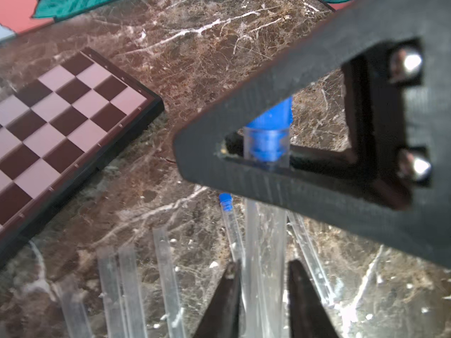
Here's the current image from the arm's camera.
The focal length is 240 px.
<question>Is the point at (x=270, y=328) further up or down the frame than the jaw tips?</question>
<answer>Down.</answer>
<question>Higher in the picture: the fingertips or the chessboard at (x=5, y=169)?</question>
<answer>The chessboard at (x=5, y=169).</answer>
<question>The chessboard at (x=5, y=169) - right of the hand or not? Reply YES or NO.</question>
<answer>NO.</answer>
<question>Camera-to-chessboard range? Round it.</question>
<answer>Approx. 0.26 m.</answer>
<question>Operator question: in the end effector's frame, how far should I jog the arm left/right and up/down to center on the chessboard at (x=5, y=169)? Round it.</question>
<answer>Left: 0.28 m / down: 0.06 m.</answer>
